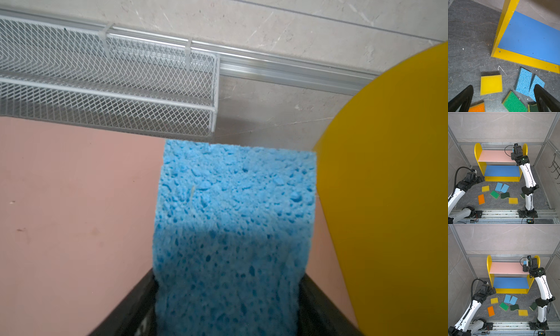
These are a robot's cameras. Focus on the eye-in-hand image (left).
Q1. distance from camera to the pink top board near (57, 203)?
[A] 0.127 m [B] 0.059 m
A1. A

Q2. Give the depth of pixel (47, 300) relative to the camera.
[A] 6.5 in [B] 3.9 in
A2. B

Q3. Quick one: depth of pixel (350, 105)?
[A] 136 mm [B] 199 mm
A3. A

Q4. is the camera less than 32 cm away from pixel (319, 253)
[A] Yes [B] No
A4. A

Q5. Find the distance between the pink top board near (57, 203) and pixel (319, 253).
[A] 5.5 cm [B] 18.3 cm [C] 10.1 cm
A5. B

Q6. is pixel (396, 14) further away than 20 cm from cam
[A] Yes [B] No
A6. A

